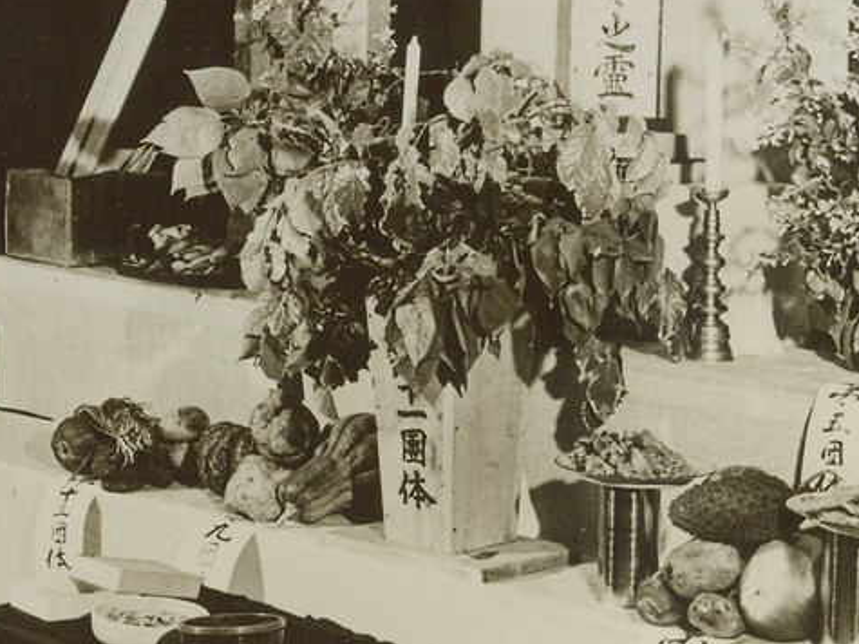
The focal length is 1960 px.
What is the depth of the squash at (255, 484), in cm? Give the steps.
Edges: (256, 454), (256, 523)
Physical size: about 14.4 cm
Apparent size = 523 - 454 = 69 px
Distance from the camera = focal length * physical size / apparent size = 1960 * 14.4 / 69 = 409.0 cm
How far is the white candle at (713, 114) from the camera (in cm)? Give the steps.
Edges: (715, 33), (713, 195)
Physical size: about 32.0 cm
Apparent size = sqrt((715 - 713)^2 + (195 - 33)^2) = 162 px
Distance from the camera = focal length * physical size / apparent size = 1960 * 32.0 / 162 = 387.2 cm
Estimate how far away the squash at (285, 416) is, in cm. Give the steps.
Edges: (286, 376), (286, 468)
Physical size: about 19.4 cm
Apparent size = 468 - 376 = 92 px
Distance from the camera = focal length * physical size / apparent size = 1960 * 19.4 / 92 = 413.3 cm
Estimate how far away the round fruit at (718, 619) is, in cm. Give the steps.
Edges: (685, 618), (742, 618)
Physical size: about 9.8 cm
Apparent size = 742 - 685 = 57 px
Distance from the camera = focal length * physical size / apparent size = 1960 * 9.8 / 57 = 337.0 cm
